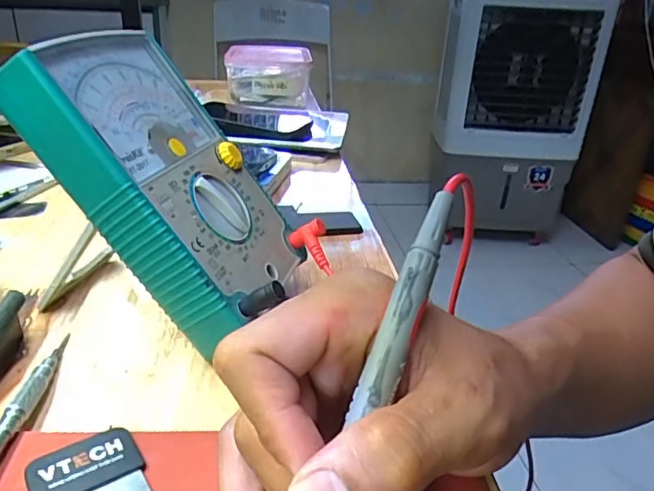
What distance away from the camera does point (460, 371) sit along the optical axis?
0.164m

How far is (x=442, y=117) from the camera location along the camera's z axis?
2.185 m

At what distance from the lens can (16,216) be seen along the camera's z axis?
43.9 cm

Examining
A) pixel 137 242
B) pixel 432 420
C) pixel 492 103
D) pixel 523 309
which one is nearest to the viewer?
pixel 432 420

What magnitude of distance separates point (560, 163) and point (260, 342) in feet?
6.874

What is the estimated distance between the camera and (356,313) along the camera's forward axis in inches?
6.45

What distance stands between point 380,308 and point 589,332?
14.1 centimetres

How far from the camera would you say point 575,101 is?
1.955 meters

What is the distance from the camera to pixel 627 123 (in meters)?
2.170

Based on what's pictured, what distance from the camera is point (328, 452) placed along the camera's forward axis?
5.59 inches

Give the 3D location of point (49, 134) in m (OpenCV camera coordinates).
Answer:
(-0.124, -0.050, 0.240)

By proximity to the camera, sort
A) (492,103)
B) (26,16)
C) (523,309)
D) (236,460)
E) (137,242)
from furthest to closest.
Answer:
1. (523,309)
2. (492,103)
3. (26,16)
4. (137,242)
5. (236,460)

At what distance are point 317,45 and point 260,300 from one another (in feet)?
6.627

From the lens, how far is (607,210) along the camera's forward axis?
2246 millimetres

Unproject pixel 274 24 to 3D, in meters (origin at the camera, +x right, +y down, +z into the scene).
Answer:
(-0.199, -0.837, 2.061)

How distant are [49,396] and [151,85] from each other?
0.171m

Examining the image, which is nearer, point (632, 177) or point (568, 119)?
point (568, 119)

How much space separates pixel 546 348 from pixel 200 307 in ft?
0.502

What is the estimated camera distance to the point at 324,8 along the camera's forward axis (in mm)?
2151

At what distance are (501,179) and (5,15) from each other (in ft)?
5.653

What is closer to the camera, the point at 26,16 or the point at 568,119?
the point at 26,16

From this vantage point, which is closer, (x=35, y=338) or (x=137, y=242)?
(x=137, y=242)

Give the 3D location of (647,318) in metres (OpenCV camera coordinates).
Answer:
(0.180, 0.041, 0.311)
